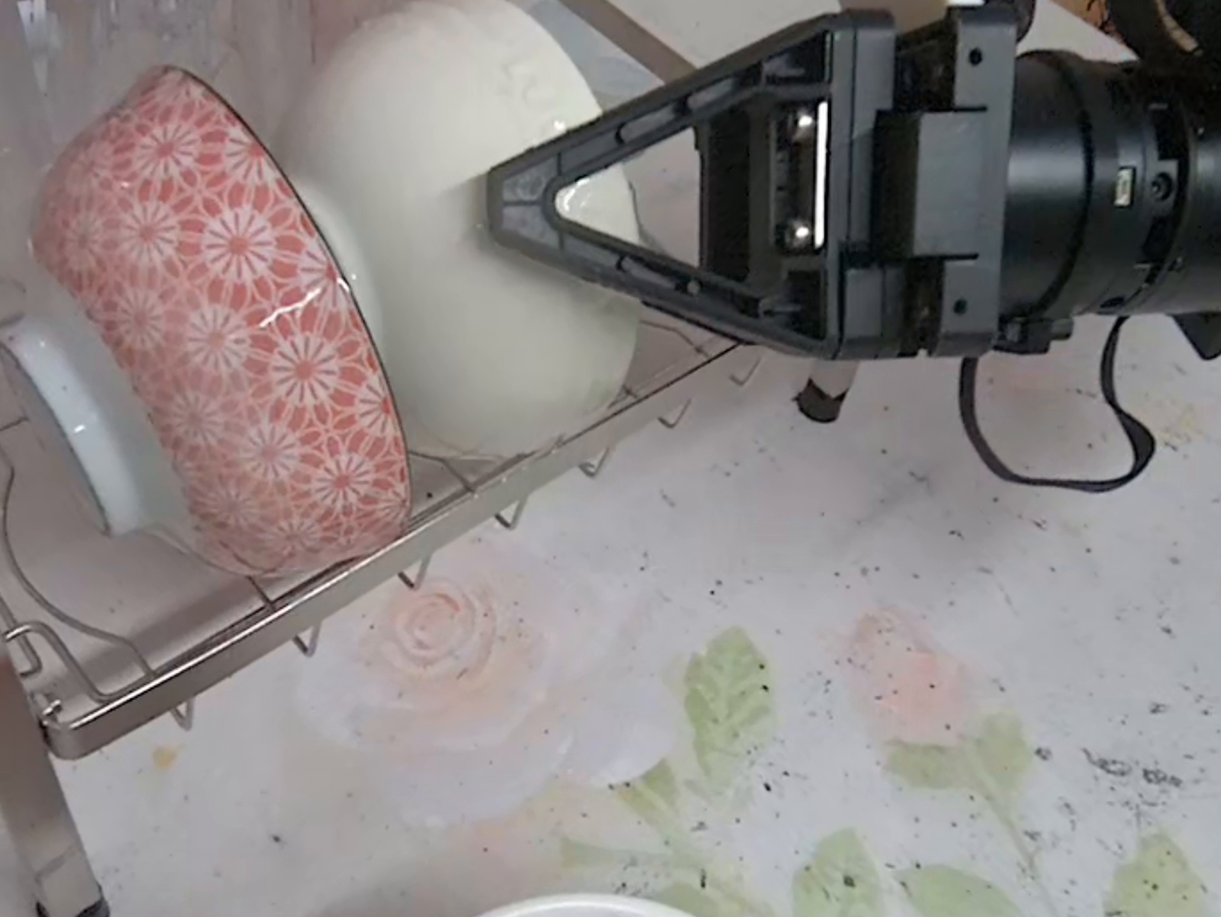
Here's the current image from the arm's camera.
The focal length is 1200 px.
[request] To centre the pink patterned bowl at column 182, row 248 in the next shot, should the wrist yaw left or right?
[reply] Left
[request] Panning which way, right or left, would carry the pink patterned bowl at column 182, row 248 out of view before it ever reaches the centre?
[reply] Right
